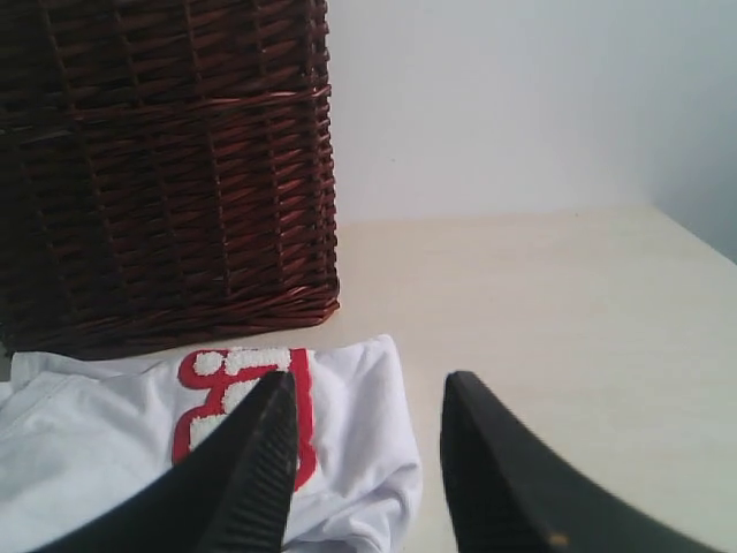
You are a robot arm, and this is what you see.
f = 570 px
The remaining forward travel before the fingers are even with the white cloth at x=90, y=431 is 19.9 cm.
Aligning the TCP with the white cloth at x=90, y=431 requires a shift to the left.
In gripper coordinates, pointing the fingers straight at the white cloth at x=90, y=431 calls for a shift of 17.2 cm left and 15.6 cm down.
